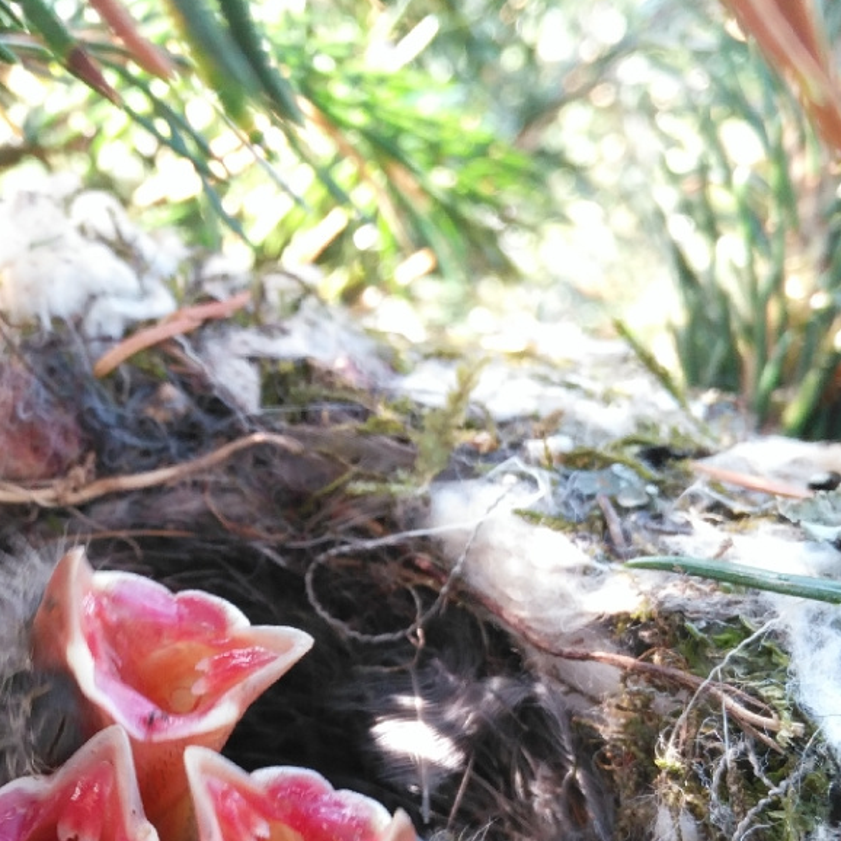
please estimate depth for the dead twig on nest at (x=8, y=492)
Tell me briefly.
Looks like 14.2cm.
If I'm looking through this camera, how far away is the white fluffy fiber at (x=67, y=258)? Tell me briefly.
14.9cm.
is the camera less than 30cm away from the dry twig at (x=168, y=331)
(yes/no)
yes
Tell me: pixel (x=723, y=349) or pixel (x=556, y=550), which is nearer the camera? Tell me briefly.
That would be pixel (x=556, y=550).
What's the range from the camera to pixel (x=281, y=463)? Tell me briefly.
Pixel (x=281, y=463) sits about 14.8cm away.
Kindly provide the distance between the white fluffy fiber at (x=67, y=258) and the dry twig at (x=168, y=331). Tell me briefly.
About 0.9cm, straight-line.
